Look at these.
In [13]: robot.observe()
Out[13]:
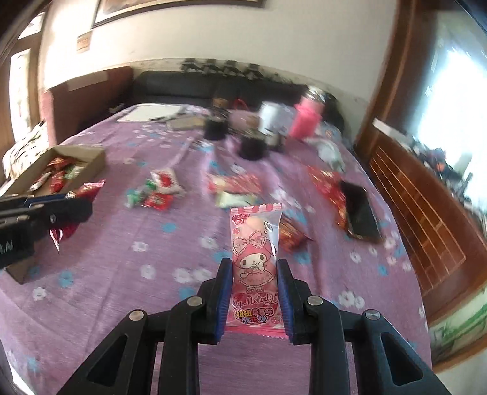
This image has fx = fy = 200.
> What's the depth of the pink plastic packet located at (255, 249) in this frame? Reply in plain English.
In this image, the depth of the pink plastic packet located at (255, 249) is roughly 12.2 cm.
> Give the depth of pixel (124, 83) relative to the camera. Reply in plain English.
In camera coordinates, pixel (124, 83) has a depth of 137.2 cm.
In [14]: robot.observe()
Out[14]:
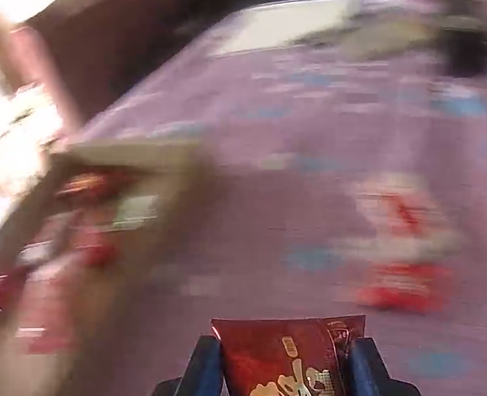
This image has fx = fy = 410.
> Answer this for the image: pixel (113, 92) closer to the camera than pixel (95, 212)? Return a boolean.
False
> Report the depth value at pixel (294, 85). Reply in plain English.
In this image, the depth of pixel (294, 85) is roughly 43.4 cm.
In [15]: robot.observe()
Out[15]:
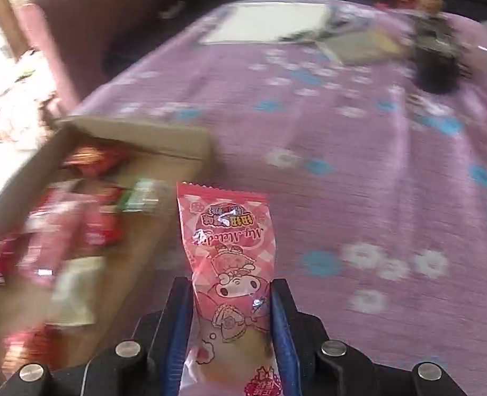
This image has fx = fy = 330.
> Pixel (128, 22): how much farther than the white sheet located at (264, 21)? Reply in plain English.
Relative to the white sheet located at (264, 21), pixel (128, 22) is further back by 77.7 cm.
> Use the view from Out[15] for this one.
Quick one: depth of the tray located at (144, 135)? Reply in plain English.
The tray located at (144, 135) is at a depth of 30.4 cm.
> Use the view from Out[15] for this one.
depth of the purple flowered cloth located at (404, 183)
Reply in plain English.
From where the picture was taken, the purple flowered cloth located at (404, 183) is about 24.3 cm away.
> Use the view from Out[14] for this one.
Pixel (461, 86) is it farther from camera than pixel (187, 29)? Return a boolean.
False
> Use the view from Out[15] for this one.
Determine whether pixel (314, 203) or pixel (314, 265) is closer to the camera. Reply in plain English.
Between pixel (314, 203) and pixel (314, 265), the one that comes first in depth is pixel (314, 265).
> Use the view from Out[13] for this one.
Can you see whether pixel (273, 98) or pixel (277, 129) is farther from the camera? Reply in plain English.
Depth comparison of pixel (273, 98) and pixel (277, 129): the farther is pixel (273, 98).
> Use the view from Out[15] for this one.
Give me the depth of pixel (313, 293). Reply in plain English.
The picture puts pixel (313, 293) at a depth of 20.2 cm.
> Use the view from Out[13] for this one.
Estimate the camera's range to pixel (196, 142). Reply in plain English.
The camera's distance to pixel (196, 142) comes out to 45.5 cm.
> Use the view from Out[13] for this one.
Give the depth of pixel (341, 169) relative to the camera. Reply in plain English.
Pixel (341, 169) sits 46.1 cm from the camera.
